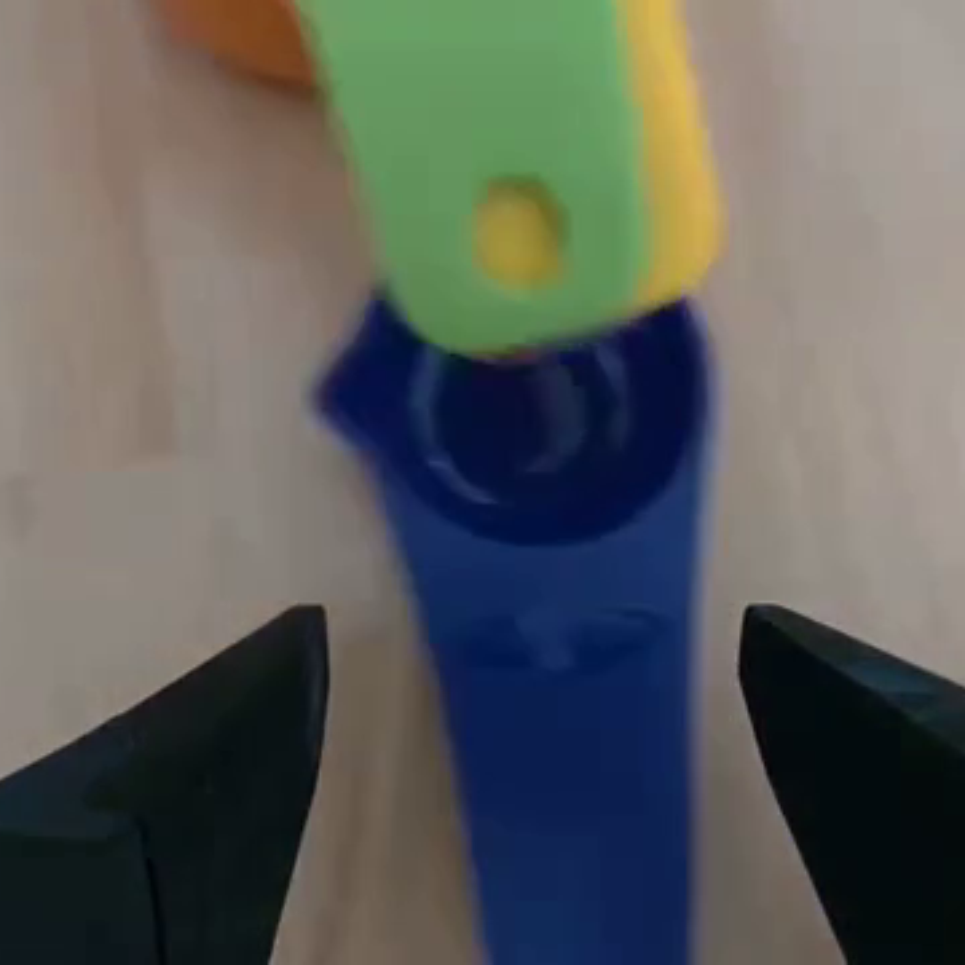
Query: How far ahead along the tool axis is the dark blue cup at (537, 580) from the TCP? Reply in plain English.
Result: About 0.029 metres.
